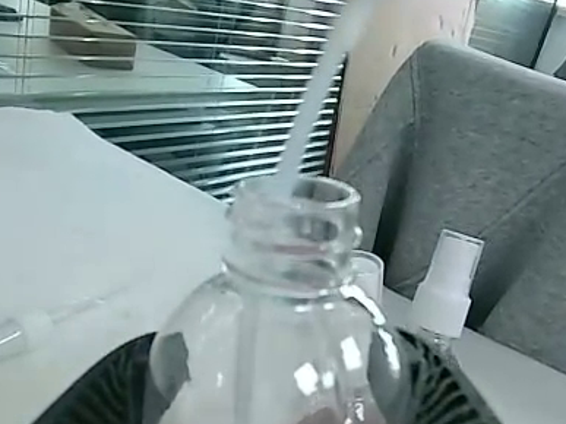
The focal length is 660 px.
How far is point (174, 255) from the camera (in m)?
0.524
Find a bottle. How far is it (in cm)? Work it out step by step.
Location: (278, 391)
Edge pixels: (146, 383), (408, 383)
Size in pixels = 408 - 146 = 262 px
True size ≈ 4.4 cm
Depth = focal length · true size / size in pixels = 660 · 4.4 / 262 = 11.1 cm
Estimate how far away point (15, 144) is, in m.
0.643
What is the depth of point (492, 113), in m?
0.482
